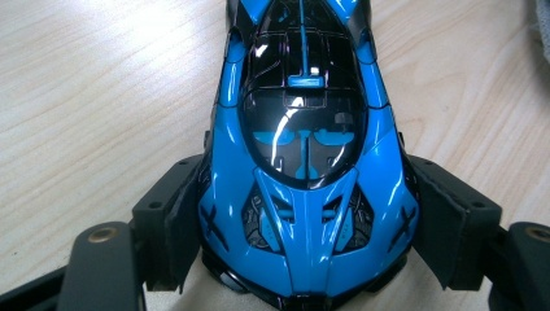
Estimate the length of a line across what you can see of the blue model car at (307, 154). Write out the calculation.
Physical size ≈ 5.6 cm
Endpoints: (205, 154), (405, 154)
Apparent size = 405 − 205 = 200 px
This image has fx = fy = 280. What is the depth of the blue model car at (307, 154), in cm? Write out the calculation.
Distance = focal length × physical size ÷ apparent size = 280 × 5.6 ÷ 200 = 7.8 cm
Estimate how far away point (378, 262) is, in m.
0.07
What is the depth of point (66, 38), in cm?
15.6
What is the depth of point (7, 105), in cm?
13.1
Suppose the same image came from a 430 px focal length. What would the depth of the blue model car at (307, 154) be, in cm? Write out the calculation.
Distance = focal length × physical size ÷ apparent size = 430 × 5.6 ÷ 200 = 12.0 cm
